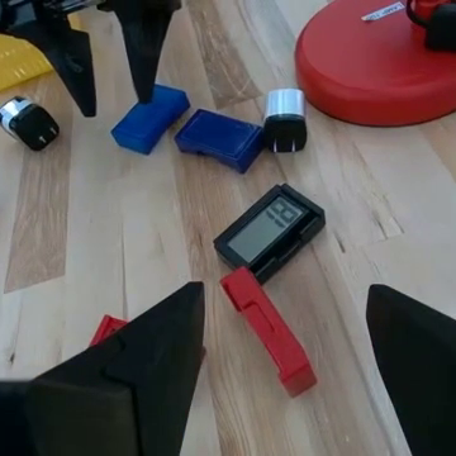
fingertip-to-red bar lateral offset: 0.2 centimetres left
depth reading for the red bar: 19.4 centimetres
